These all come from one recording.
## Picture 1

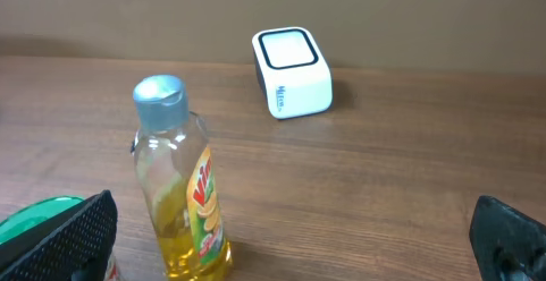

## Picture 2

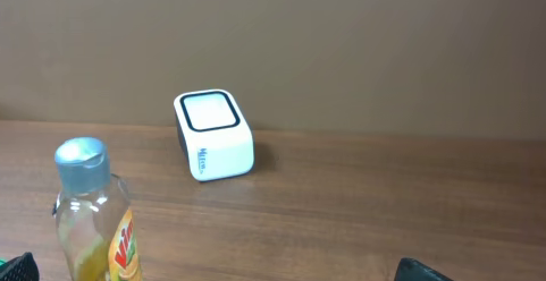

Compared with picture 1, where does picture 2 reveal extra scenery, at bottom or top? Top
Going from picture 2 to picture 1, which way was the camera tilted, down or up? Down
